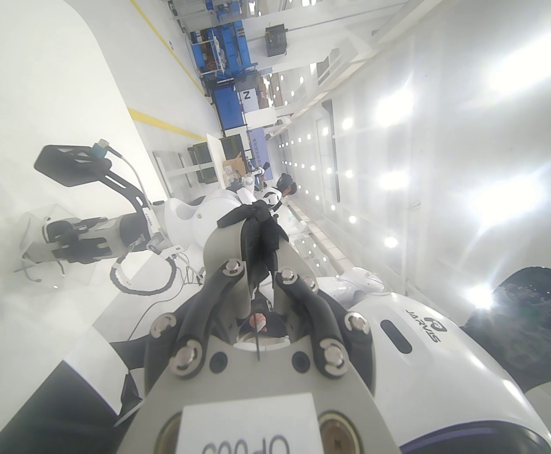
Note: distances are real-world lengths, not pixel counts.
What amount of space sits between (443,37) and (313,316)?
4966mm

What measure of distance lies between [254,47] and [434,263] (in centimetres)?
620.8

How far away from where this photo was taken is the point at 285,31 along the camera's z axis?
4.33 m

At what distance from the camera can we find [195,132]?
3646mm

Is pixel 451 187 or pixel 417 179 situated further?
pixel 417 179

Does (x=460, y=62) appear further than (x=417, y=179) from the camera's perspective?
No

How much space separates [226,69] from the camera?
4.91 meters

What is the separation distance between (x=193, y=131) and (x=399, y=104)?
4.04m

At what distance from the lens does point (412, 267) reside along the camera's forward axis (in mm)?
4148

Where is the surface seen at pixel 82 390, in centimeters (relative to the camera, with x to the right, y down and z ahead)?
(-52.7, 47.6, 55.3)

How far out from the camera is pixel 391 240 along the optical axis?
4537mm

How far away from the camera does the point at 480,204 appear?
114.51 inches

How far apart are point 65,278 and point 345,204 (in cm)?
621.3

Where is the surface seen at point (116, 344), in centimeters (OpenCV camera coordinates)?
(-61.7, 49.3, 79.8)

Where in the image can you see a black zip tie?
[258,241]

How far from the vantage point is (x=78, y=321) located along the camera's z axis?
30.8cm

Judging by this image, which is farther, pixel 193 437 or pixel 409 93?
pixel 409 93

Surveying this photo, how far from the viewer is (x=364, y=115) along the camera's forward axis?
4.60m
